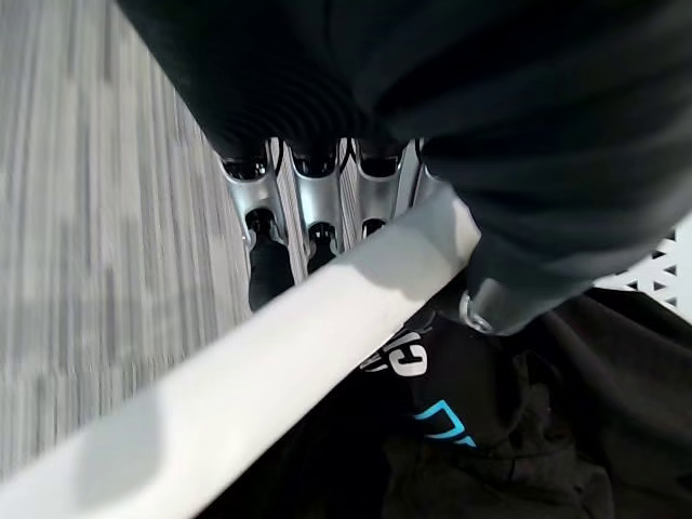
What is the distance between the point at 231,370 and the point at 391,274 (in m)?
0.051

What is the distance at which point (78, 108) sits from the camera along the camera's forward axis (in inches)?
26.89

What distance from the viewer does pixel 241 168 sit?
0.106 meters

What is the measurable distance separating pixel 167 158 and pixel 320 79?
80.4 centimetres

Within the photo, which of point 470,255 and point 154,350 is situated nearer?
point 470,255

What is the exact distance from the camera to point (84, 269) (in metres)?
0.612

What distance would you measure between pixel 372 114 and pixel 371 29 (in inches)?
0.74

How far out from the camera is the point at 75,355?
57.4 centimetres

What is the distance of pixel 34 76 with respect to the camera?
66.4 cm

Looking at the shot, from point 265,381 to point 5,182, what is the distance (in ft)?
2.670

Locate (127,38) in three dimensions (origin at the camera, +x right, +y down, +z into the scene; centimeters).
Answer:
(-51.6, -55.3, 76.6)

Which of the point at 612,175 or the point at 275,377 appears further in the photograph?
the point at 275,377

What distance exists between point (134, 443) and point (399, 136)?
93 mm

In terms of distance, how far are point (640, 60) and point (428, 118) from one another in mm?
30

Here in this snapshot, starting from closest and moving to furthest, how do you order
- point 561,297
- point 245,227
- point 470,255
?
point 561,297 → point 470,255 → point 245,227

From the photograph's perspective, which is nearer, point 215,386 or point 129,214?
point 215,386

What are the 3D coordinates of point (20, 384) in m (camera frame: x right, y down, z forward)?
(-0.531, 0.165, 0.535)

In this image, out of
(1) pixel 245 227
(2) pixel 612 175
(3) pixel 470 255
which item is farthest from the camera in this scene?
(1) pixel 245 227

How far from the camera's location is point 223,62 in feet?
0.207

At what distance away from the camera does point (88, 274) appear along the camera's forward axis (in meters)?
0.613

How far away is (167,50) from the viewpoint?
0.210 feet

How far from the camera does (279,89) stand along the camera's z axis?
70 millimetres

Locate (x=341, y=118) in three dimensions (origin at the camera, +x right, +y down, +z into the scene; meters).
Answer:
(-0.003, -0.037, 0.078)
